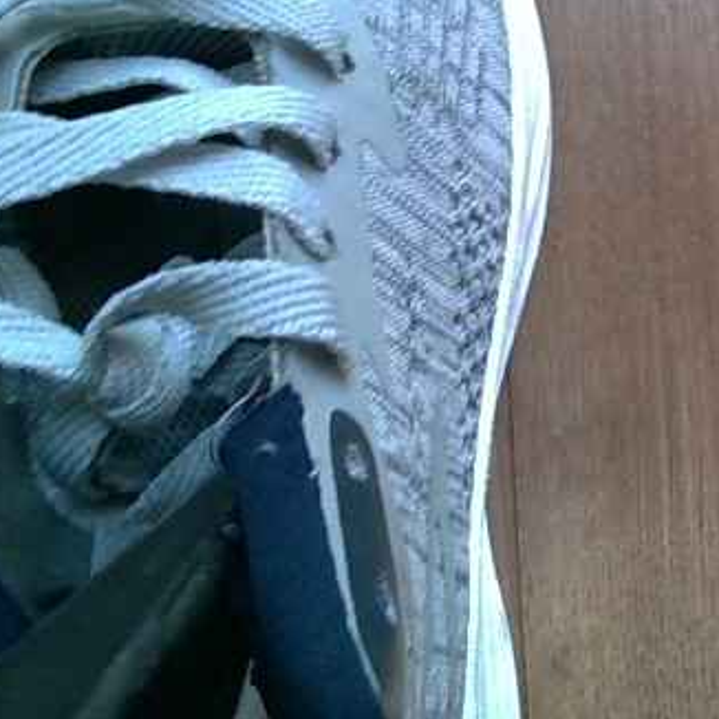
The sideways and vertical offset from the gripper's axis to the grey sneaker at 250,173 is 1.3 inches to the left and 1.2 inches up.
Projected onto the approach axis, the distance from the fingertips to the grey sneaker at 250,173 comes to 0.6 inches.
